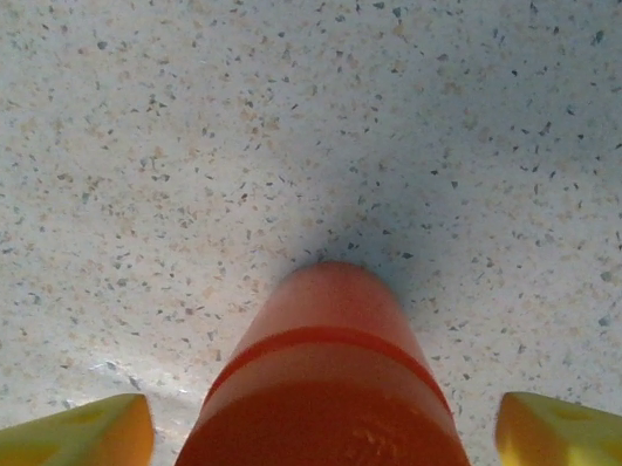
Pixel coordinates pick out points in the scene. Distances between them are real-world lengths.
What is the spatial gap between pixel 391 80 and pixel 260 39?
50 millimetres

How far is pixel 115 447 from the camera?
77 millimetres

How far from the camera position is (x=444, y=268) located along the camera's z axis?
6.73 inches

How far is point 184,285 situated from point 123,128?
6.4 cm

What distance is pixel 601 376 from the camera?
0.559ft

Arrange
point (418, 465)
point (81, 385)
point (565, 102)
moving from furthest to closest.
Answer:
point (81, 385) → point (565, 102) → point (418, 465)

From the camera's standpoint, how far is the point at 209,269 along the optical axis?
17.8 cm

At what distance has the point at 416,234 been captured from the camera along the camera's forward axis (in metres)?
0.17

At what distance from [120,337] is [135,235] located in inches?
1.66

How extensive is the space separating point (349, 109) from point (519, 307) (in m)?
0.10

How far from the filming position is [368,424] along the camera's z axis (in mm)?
65

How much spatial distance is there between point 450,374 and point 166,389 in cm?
11.3

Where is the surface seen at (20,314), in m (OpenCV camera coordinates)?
(-0.118, 0.033, 0.186)

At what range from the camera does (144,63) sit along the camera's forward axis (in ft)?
0.56

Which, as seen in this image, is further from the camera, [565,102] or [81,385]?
[81,385]

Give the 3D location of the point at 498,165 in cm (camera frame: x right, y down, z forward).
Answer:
(6.8, -2.4, 16.6)

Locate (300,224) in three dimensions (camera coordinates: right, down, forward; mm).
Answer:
(-4, -3, 173)

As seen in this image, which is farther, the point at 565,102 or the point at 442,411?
the point at 565,102

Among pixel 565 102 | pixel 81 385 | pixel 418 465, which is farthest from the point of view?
pixel 81 385

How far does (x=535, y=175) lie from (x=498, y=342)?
64 mm

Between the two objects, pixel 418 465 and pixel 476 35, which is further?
pixel 476 35

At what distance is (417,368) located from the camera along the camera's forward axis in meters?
0.08

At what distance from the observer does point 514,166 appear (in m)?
0.17
